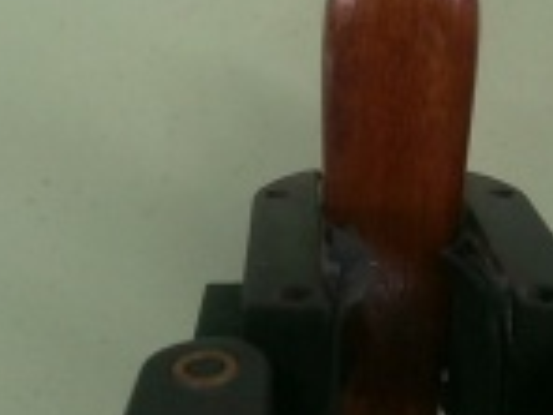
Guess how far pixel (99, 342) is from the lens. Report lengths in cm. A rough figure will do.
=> Around 15 cm.
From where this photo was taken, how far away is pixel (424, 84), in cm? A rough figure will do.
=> The depth is 8 cm.
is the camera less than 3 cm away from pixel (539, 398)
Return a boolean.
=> false
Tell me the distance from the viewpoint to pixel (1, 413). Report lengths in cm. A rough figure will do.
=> Roughly 16 cm from the viewpoint.
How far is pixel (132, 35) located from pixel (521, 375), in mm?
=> Best guess: 105 mm.
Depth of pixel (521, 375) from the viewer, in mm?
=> It's about 74 mm away.
